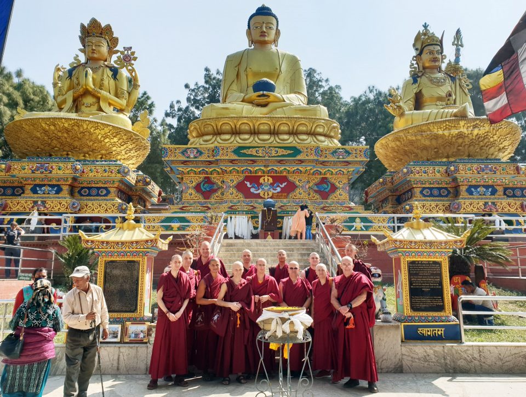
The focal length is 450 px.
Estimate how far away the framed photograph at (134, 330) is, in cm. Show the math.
Edges: (124, 331), (148, 331)
Physical size ≈ 33.0 cm
Size in the image = 148 - 124 = 24 px
Distance from the camera = focal length · physical size / size in the image = 450 · 33.0 / 24 = 618.8 cm
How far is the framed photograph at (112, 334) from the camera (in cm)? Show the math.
Edges: (101, 332), (121, 332)
Physical size ≈ 28.3 cm
Size in the image = 121 - 101 = 20 px
Distance from the camera = focal length · physical size / size in the image = 450 · 28.3 / 20 = 636.8 cm
